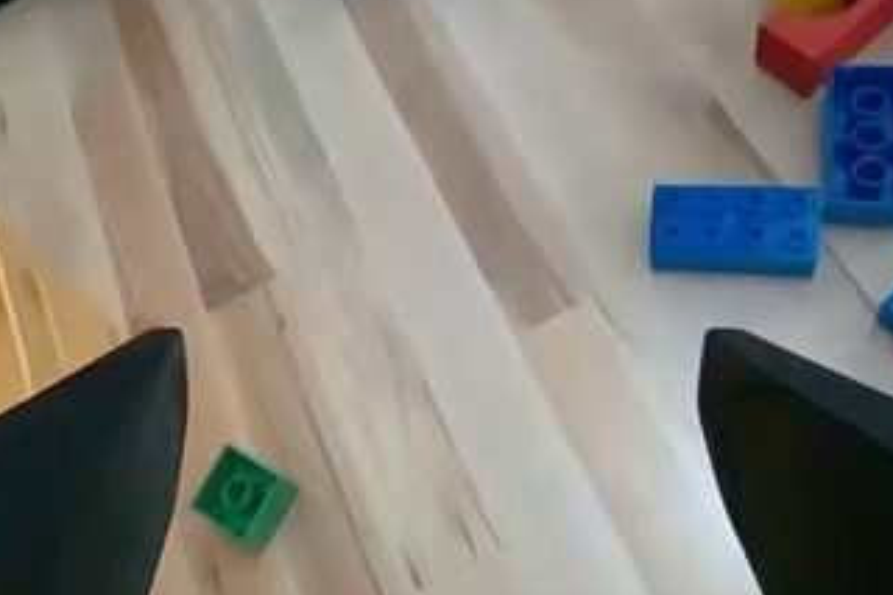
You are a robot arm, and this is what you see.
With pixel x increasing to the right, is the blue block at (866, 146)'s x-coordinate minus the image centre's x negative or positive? positive
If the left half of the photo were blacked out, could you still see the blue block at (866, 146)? yes
